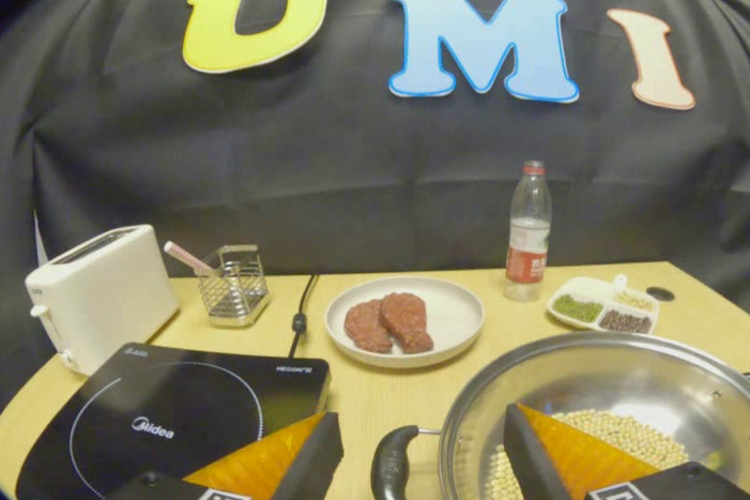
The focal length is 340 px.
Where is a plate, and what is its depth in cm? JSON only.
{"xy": [453, 304], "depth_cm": 51.4}
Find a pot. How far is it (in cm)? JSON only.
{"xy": [643, 377], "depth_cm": 26.8}
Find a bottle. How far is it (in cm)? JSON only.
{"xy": [529, 213], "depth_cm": 48.5}
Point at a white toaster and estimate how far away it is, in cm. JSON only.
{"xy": [129, 307], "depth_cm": 37.0}
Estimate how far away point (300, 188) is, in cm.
59.9
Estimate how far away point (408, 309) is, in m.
0.478
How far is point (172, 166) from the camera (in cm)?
53.7
